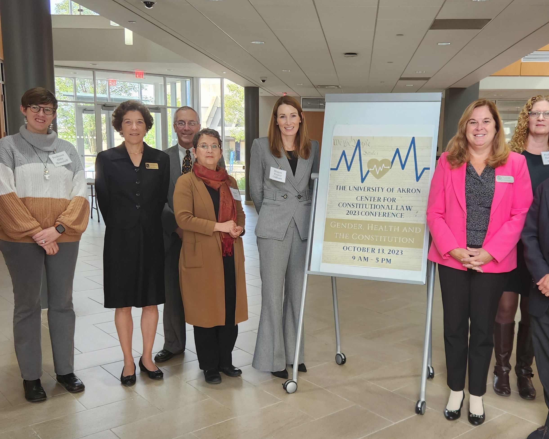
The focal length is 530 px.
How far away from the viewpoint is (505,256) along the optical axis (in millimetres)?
2604

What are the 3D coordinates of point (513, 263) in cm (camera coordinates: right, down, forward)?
(124, 23, 269)

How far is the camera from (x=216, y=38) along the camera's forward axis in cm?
798

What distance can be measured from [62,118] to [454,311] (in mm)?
14038

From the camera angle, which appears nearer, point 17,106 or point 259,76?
point 17,106

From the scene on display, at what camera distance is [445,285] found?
9.16 ft

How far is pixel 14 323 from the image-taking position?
122 inches

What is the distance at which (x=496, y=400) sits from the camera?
10.1ft

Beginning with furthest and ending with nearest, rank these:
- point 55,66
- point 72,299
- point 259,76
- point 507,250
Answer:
point 55,66, point 259,76, point 72,299, point 507,250

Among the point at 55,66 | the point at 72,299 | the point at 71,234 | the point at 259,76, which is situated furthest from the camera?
the point at 55,66

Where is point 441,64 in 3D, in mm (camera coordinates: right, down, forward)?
(3017, -2797, 9484)

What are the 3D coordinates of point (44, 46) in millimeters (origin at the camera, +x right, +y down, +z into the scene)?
(-2037, -1541, 4931)

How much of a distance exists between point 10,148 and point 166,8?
13.3 feet

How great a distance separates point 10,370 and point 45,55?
2797 mm

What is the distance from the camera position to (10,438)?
2.74 m

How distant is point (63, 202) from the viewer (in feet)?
10.1

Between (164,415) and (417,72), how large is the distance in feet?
30.4

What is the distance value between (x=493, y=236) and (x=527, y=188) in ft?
1.04

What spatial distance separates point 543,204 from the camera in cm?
250

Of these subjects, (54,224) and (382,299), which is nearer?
(54,224)

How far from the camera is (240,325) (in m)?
4.53

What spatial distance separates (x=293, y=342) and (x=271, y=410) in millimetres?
545

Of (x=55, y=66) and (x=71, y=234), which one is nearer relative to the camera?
(x=71, y=234)
